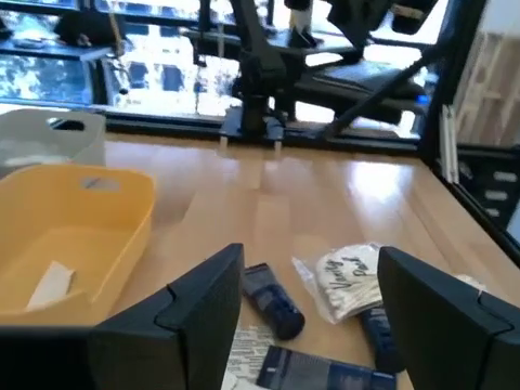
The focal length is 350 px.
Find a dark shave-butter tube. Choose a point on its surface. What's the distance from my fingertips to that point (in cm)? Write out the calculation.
Where the fingertips would meet: pixel (310, 259), depth ~ 11.0 cm
Dark shave-butter tube: pixel (264, 291), depth ~ 32.3 cm
Forward = object depth - fingertip depth = 32.3 - 11.0 = 21.3 cm
Right of the fingertips ~ -2.3 cm
Down from the fingertips ~ 6.7 cm
Total distance = sqrt(forward**2 + right**2 + down**2) = sqrt(21.3**2 + (-2.3)**2 + 6.7**2) = 22.4 cm
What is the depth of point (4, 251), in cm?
33.9
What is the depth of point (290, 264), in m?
0.394
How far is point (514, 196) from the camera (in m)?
0.758
